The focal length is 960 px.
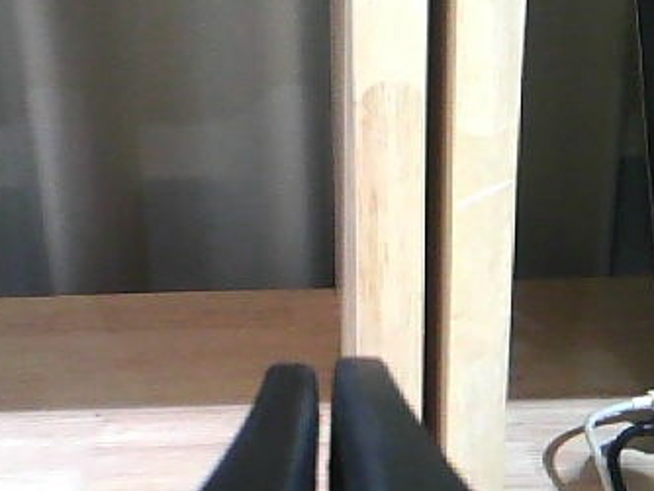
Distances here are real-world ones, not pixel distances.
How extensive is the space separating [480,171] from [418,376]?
0.209 feet

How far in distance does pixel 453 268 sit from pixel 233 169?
1.212 feet

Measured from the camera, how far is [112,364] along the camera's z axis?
1.634ft

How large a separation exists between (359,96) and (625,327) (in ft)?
1.142

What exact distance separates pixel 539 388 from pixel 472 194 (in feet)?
0.833

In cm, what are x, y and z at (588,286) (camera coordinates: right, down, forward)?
(16.1, 2.5, 60.0)

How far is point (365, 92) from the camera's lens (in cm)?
24.8

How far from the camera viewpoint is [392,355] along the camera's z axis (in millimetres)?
273

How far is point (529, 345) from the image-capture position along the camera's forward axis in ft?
1.729

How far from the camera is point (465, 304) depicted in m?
0.265

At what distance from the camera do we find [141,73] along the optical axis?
58.9cm

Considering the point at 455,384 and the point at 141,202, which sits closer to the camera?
the point at 455,384

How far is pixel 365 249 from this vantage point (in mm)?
265

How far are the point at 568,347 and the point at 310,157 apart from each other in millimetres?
199

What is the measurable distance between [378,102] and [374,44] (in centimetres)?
1.6

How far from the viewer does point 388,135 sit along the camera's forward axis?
0.255 metres

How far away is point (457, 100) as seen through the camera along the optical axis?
0.245 meters

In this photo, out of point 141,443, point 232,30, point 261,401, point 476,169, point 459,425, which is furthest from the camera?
point 232,30

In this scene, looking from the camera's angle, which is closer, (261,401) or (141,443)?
(261,401)

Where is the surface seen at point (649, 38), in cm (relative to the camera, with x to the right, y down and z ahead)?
(16.0, -10.3, 47.7)

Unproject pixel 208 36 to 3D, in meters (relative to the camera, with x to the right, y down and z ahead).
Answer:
(-0.072, -0.128, 0.584)

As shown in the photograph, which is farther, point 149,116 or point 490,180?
point 149,116

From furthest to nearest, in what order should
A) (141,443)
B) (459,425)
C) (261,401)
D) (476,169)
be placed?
(141,443)
(459,425)
(476,169)
(261,401)
